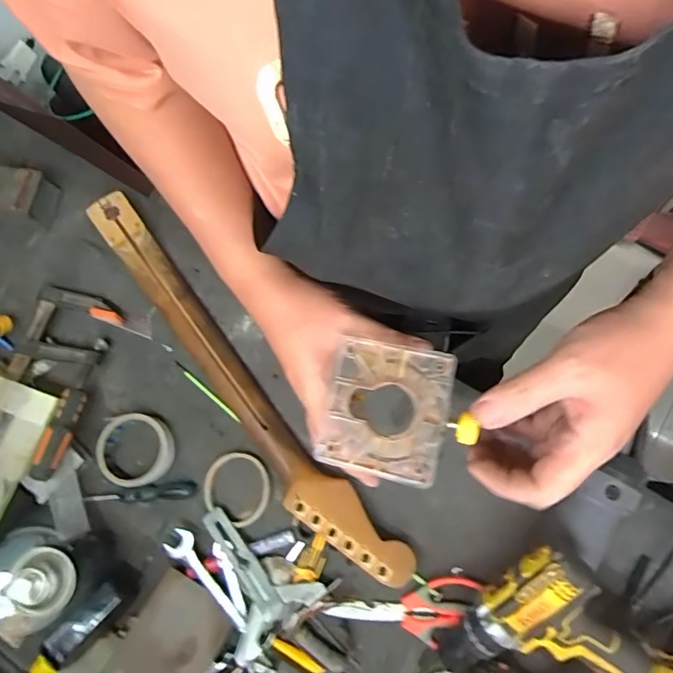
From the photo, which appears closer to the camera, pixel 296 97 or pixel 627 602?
pixel 296 97

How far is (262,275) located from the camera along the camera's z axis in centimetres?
35.8

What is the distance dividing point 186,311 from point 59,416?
0.659 ft

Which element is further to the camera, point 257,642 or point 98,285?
point 98,285

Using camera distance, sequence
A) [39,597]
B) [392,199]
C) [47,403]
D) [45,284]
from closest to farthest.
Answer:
[392,199] → [39,597] → [47,403] → [45,284]

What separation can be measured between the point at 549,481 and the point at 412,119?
0.230 meters

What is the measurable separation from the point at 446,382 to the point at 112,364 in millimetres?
511

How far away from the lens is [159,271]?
0.661 metres

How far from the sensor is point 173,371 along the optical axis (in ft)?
2.109

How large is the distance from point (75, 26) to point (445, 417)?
317mm

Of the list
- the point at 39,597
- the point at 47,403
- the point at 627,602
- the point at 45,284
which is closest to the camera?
the point at 39,597

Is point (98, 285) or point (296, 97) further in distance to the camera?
point (98, 285)

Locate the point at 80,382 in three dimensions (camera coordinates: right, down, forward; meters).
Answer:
(-0.331, 0.060, 0.613)

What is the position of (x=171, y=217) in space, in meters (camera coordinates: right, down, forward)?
(-0.244, -0.176, 0.702)

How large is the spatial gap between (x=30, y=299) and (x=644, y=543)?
87.5 centimetres

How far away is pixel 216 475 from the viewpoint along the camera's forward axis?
60.1 centimetres

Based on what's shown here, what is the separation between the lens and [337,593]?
563 mm

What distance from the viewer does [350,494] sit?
572 millimetres

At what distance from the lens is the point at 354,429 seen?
1.072ft

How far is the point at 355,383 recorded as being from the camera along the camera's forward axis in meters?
0.329

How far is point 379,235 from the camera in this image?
289 mm

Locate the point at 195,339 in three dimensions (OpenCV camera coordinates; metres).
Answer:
(-0.186, 0.004, 0.627)

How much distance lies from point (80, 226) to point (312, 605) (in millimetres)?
615
